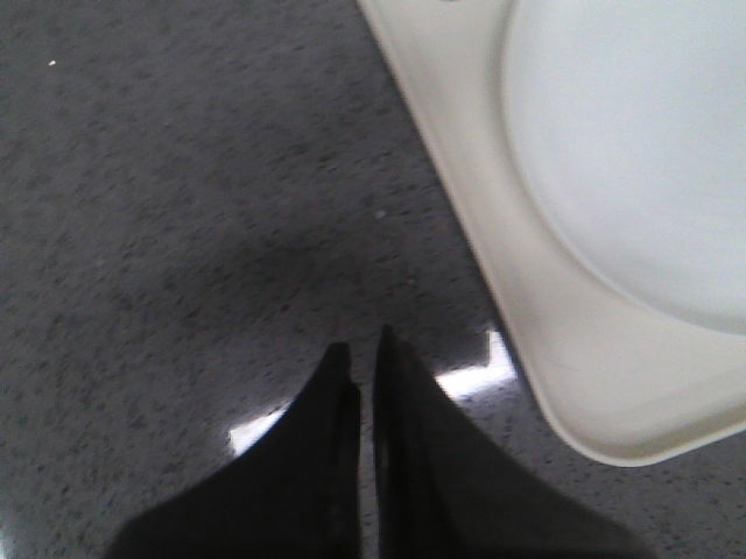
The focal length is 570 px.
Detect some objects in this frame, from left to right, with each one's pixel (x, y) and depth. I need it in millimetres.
beige plastic tray: [623, 382]; 229 mm
white plate: [626, 120]; 230 mm

